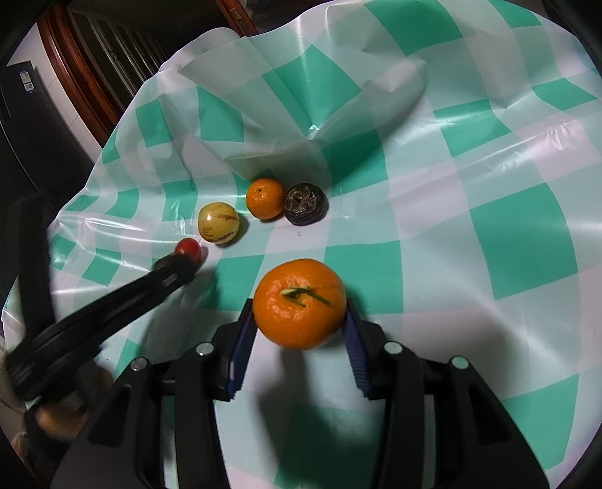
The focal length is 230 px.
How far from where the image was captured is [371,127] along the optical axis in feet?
0.550

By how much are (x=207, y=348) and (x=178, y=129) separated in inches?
8.84

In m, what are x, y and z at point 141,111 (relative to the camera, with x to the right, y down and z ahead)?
(-0.187, -0.159, 0.187)

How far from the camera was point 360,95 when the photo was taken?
137 millimetres

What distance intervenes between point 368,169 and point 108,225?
346 mm

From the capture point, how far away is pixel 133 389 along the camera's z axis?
0.151 ft

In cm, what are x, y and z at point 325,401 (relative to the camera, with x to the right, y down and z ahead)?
(1.3, 8.3, 10.5)

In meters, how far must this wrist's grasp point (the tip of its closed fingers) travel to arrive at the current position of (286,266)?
0.040

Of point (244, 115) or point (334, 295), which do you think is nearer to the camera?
point (334, 295)

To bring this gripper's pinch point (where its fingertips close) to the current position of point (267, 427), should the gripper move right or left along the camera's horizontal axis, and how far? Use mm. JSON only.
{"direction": "left", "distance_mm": 21}

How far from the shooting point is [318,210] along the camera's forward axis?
19.7 centimetres

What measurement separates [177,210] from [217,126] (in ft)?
0.462

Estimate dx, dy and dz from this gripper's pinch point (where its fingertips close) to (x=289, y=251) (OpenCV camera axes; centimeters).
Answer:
(-1.2, -3.3, 6.2)

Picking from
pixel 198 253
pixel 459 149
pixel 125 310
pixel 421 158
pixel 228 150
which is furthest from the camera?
pixel 198 253

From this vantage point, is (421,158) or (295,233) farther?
(295,233)

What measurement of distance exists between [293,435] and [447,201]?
17.2 cm

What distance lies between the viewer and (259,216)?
223 millimetres

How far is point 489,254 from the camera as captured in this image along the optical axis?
0.102 m

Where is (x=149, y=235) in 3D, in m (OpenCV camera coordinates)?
(-0.200, -0.016, 0.256)

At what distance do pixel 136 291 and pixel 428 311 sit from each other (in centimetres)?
16.4

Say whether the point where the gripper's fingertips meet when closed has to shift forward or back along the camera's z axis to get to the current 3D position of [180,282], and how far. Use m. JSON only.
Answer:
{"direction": "forward", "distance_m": 0.027}

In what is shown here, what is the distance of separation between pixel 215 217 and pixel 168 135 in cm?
11.5

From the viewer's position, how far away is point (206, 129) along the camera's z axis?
182mm

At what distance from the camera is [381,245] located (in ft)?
0.519

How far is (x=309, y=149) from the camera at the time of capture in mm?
177

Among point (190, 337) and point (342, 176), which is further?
point (342, 176)

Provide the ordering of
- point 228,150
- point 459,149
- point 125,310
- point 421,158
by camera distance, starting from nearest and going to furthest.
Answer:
point 125,310
point 459,149
point 421,158
point 228,150
